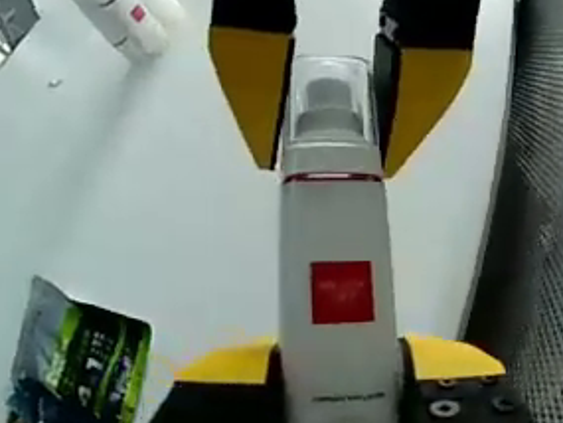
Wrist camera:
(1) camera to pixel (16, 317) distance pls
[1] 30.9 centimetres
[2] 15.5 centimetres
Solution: 1
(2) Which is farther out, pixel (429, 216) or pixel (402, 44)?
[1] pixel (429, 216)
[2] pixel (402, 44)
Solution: 1
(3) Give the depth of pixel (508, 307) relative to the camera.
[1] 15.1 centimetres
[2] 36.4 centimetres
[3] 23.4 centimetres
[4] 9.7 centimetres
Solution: 1
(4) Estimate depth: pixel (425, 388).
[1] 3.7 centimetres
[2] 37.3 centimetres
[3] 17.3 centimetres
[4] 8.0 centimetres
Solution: 4
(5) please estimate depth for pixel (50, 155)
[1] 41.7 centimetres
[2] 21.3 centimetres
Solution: 1
